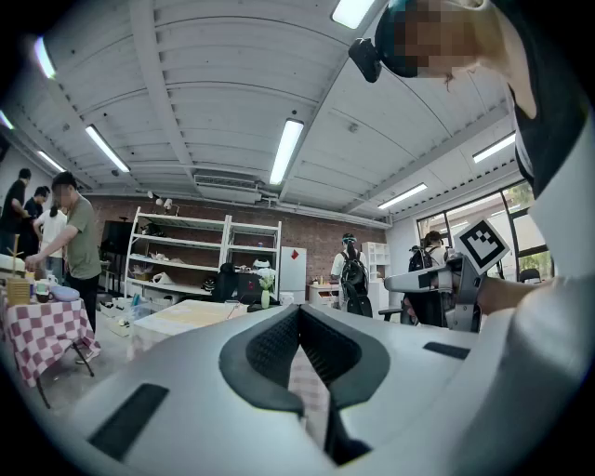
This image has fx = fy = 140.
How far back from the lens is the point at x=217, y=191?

Approx. 257.6 cm

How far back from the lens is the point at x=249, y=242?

Approx. 299.3 cm

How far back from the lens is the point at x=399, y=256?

Approx. 378.0 cm

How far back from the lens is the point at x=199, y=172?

Approx. 229.6 cm

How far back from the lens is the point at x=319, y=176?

Approx. 258.1 cm

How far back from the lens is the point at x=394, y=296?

Approx. 322.7 cm

